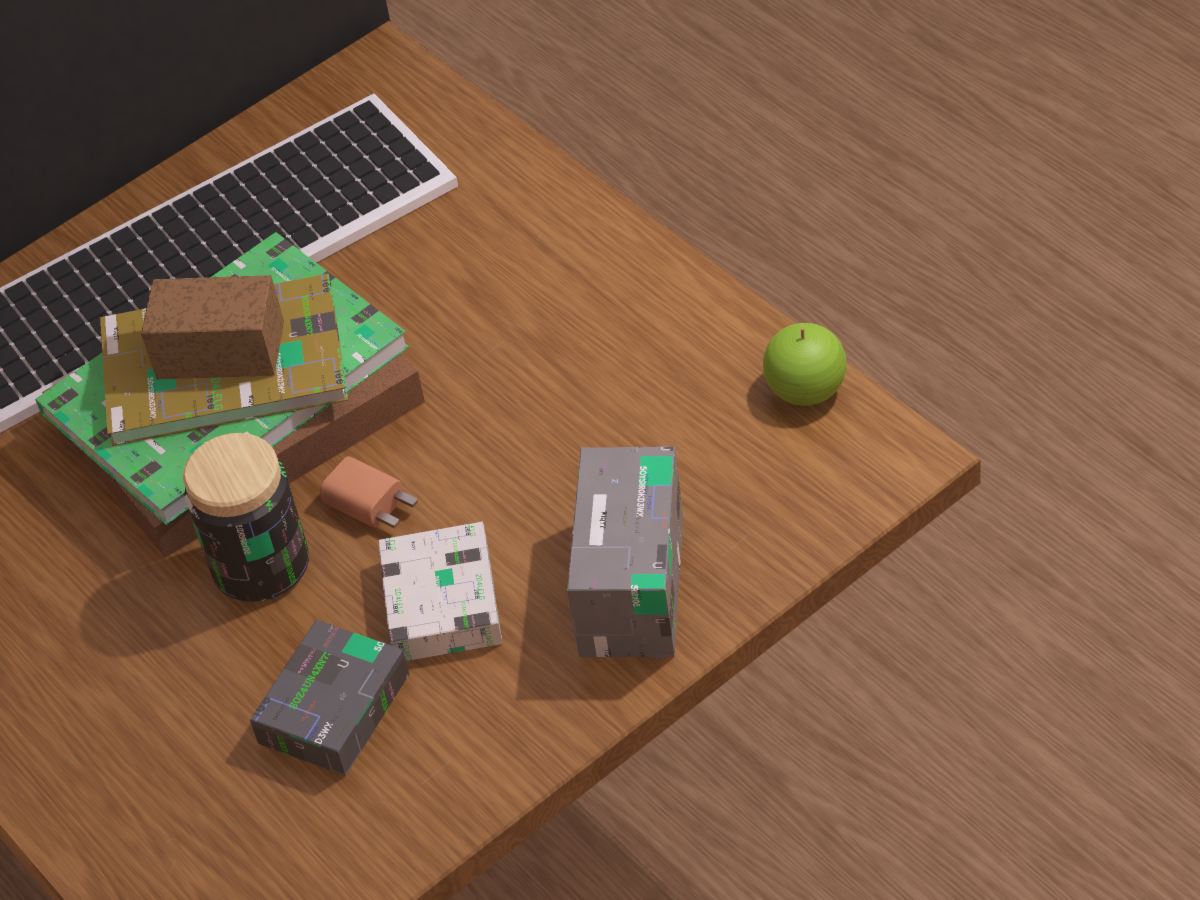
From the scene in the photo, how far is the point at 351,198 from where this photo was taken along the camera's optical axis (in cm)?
213.6

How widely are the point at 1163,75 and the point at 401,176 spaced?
1.215 meters

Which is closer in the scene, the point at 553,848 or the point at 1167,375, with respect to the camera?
the point at 553,848

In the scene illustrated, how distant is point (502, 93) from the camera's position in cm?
313.1

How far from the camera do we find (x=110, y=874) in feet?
5.796

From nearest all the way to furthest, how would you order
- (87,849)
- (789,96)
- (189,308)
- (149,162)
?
1. (87,849)
2. (189,308)
3. (149,162)
4. (789,96)

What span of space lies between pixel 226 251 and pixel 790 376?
0.480m

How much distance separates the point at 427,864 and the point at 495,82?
1.565 metres

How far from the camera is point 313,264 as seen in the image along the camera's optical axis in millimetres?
2039

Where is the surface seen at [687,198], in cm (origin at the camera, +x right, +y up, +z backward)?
(9.8, 28.1, -298.7)

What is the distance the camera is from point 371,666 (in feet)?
5.963

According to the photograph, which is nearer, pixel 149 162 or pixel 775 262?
pixel 149 162

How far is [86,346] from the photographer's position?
205.9 cm

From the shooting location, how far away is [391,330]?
6.516ft

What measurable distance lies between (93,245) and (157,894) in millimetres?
602

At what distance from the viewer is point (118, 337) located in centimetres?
199.0

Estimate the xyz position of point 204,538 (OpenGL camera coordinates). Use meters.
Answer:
(-0.274, -0.061, -1.856)
